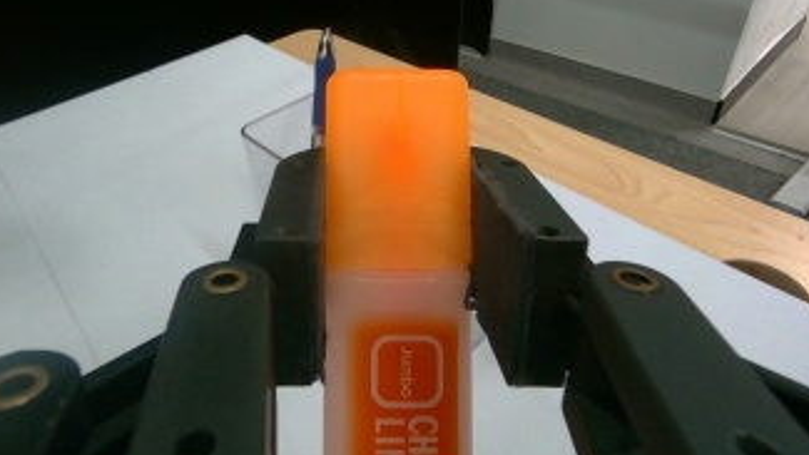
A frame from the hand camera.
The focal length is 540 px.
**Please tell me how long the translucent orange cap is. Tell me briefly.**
Around 3.5 cm, longest side.

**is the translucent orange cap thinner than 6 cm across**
yes

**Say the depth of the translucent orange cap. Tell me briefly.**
9.5 cm or so.

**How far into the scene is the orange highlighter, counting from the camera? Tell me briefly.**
Roughly 9.1 cm from the viewpoint.

